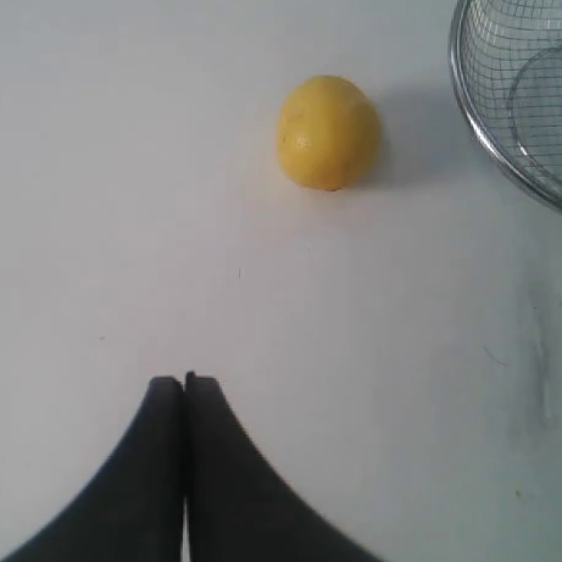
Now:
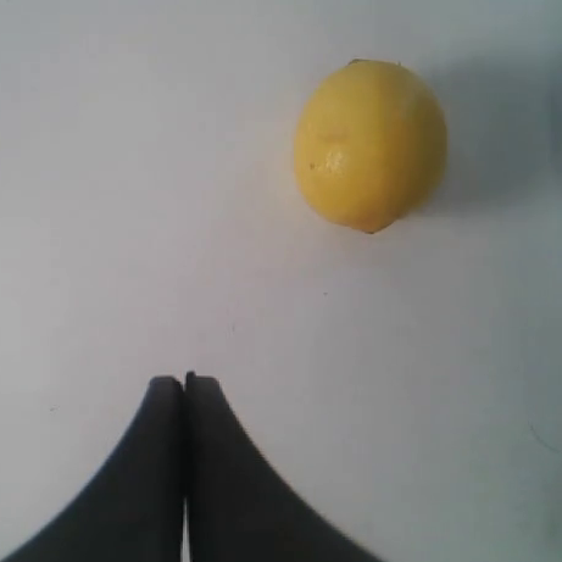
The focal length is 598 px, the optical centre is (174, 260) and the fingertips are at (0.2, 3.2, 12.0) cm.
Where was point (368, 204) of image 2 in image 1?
[326, 165]
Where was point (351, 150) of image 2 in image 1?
[308, 123]
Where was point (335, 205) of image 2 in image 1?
[302, 167]
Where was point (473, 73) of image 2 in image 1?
[404, 96]
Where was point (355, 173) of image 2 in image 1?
[314, 144]
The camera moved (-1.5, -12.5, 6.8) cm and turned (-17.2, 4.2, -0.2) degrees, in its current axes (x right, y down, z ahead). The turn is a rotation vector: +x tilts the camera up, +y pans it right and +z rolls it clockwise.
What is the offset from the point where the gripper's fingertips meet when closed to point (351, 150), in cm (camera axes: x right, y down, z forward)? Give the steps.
Same point in image 1: (308, 123)
Lens distortion: small
With the camera's turn undone = (308, 123) rotated by (17.2, -4.2, 0.2) degrees = (277, -82)
Disparity in y = -82 - 150 = -232 px
Pixels from centre = -82 - 260 = -342 px
Depth = (focal length · move down - pixels from centre · move ahead) / disparity = (598 · (-12.5) - (-342) · 6.8) / (-232) = (-7475 - (-2325.6)) / (-232) = -5149.4 / (-232) = 22.2 cm
Right of the camera = (x - centre x) · depth / focal length = (351 - 174) · 22.2 / 598 = 6.6 cm
Down from the camera = (y - centre y) · depth / focal length = (150 - 260) · 22.2 / 598 = -4.1 cm
Offset = (right, down, depth) - fingertips = (6.6, -4.1, 22.2) - (0.2, 3.2, 12.0) = (6.4, -7.3, 10.2) cm
Is that point where the fingertips would close? no
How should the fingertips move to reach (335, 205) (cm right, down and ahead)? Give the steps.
Same point in image 1: (302, 167)
Lens distortion: small
With the camera's turn undone = (302, 167) rotated by (17.2, -4.2, 0.2) degrees = (267, -29)
Disparity in y = -29 - 205 = -234 px
Pixels from centre = -29 - 260 = -289 px
Depth = (focal length · move down - pixels from centre · move ahead) / disparity = (598 · (-12.5) - (-289) · 6.8) / (-234) = (-7475 - (-1965.2)) / (-234) = -5509.8 / (-234) = 23.5 cm
Right of the camera = (x - centre x) · depth / focal length = (335 - 174) · 23.5 / 598 = 6.3 cm
Down from the camera = (y - centre y) · depth / focal length = (205 - 260) · 23.5 / 598 = -2.2 cm
Offset = (right, down, depth) - fingertips = (6.3, -2.2, 23.5) - (0.2, 3.2, 12.0) = (6.1, -5.4, 11.5) cm
Is that point where the fingertips would close? no
